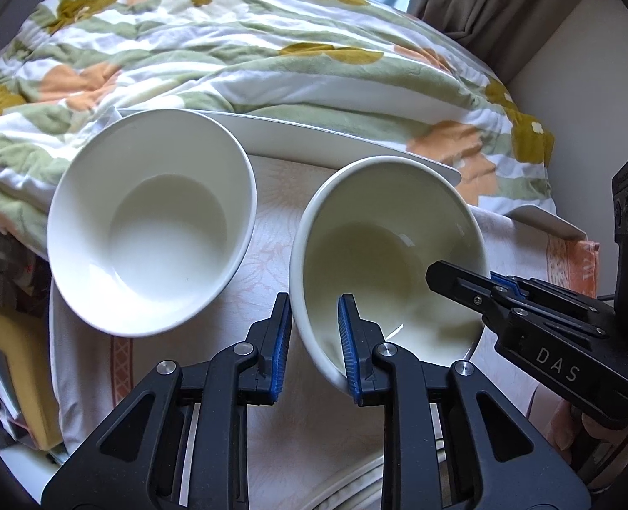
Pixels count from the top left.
Input: depth check: point (517, 226) vs the white bowl at (148, 235), which is farther
Output: Point (517, 226) is the more distant one.
Input: For this image, is the long white plate at (315, 137) less than 20 centimetres away from the camera?
Output: Yes
Input: Which one is closer up, the cream bowl at (393, 247) or point (464, 404)?
Output: Point (464, 404), by the look of it.
Input: In the actual world, the long white plate at (315, 137) is how far from the cream bowl at (393, 247) (cm)?
Output: About 8.8 centimetres apart.
